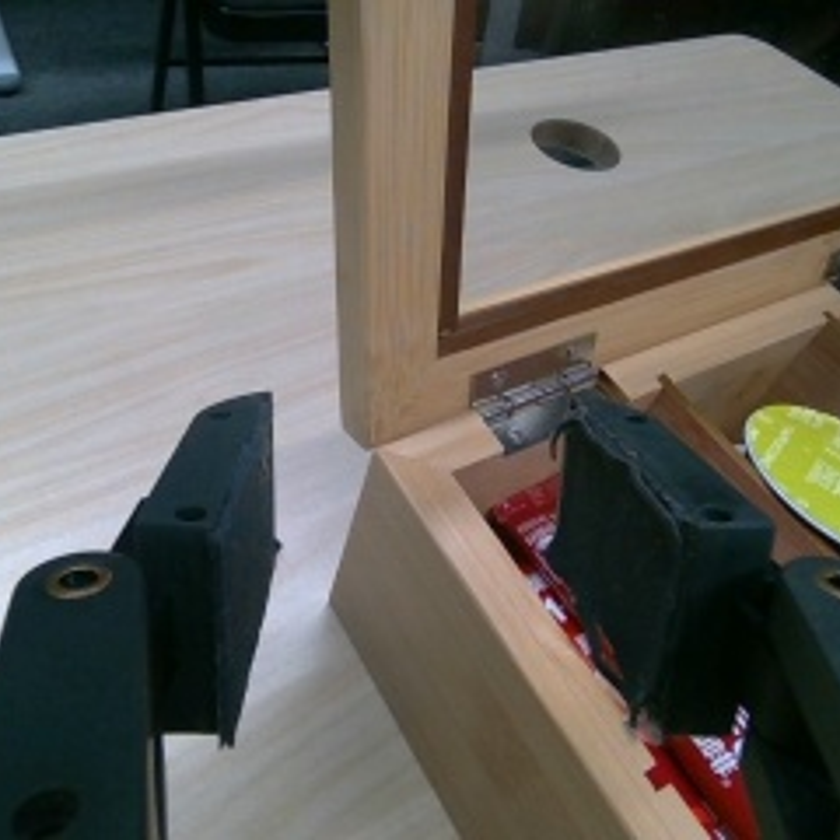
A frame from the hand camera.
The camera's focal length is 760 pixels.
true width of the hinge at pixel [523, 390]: 2 cm
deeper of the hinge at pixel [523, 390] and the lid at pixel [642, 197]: the lid
